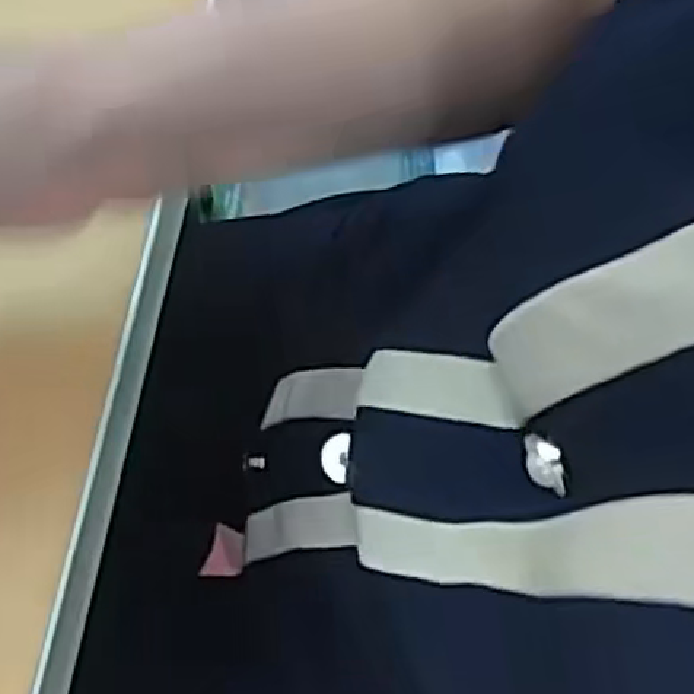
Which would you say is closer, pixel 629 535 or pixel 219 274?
pixel 629 535

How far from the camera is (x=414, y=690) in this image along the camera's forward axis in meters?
0.338

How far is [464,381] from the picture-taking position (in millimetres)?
335

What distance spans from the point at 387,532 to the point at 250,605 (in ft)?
0.476

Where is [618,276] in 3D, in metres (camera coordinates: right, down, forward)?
(0.062, -0.017, 0.231)

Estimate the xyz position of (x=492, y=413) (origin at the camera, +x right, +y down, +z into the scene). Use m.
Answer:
(0.046, 0.020, 0.322)

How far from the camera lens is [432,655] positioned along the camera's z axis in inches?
12.70

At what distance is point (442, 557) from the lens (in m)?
0.314

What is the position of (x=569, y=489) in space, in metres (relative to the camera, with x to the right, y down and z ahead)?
(0.058, 0.037, 0.273)

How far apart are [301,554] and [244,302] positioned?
132mm

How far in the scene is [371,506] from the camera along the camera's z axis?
342mm

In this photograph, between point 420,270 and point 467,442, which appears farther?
point 420,270

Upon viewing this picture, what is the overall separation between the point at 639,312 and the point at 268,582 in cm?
25.8

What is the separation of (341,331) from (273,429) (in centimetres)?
6.4

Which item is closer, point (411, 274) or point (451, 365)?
point (451, 365)

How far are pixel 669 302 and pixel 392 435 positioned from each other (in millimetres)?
140

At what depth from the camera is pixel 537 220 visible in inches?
12.21

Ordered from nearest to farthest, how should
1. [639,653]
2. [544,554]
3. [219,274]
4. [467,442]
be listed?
[639,653] → [544,554] → [467,442] → [219,274]

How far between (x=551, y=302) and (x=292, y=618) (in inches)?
8.88

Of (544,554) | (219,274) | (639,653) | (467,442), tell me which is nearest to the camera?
(639,653)

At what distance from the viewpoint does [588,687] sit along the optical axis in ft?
0.829

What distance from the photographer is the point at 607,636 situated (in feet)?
0.789

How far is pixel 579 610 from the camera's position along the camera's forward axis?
24.8 centimetres
